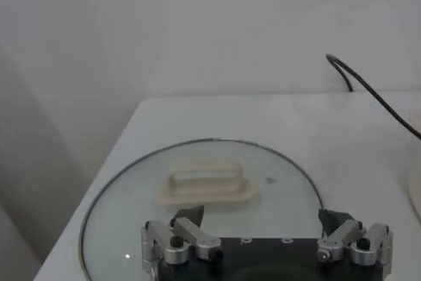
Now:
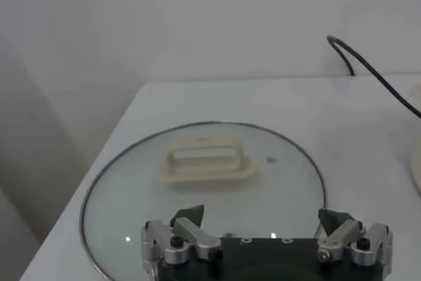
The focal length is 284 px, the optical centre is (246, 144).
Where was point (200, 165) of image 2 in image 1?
[200, 187]
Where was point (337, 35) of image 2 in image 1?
[336, 55]
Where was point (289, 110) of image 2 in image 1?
[289, 128]
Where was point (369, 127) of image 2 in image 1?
[368, 146]
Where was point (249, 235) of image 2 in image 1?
hidden
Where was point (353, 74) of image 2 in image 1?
[351, 90]
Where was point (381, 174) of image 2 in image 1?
[380, 196]
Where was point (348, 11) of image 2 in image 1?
[347, 30]
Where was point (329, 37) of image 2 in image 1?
[328, 56]
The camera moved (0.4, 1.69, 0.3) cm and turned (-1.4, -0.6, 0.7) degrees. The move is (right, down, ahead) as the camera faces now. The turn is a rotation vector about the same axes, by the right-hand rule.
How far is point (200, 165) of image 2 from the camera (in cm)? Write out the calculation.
Match in image 1: (200, 187)
Lens distortion: small
Corrected for the turn = (200, 187) rotated by (1.4, 0.6, -0.7) degrees = (204, 180)
Parallax in y = 180 − 165 = 15 px
Pixels from centre = 180 − 144 = 36 px
Depth = (focal length × move down − pixels from centre × move ahead) / parallax = (284 × 1.69 − 36 × 0.3) / 15 = (479.96 − 10.8) / 15 = 469.16 / 15 = 31.3 cm
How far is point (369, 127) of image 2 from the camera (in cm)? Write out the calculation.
Match in image 1: (368, 146)
Lens distortion: small
Corrected for the turn = (368, 146) rotated by (1.4, 0.6, -0.7) degrees = (372, 138)
Parallax in y = 138 − 127 = 11 px
Pixels from centre = 138 − 144 = -6 px
Depth = (focal length × move down − pixels from centre × move ahead) / parallax = (284 × 1.69 − (-6) × 0.3) / 11 = (479.96 − (-1.8)) / 11 = 481.76 / 11 = 43.8 cm
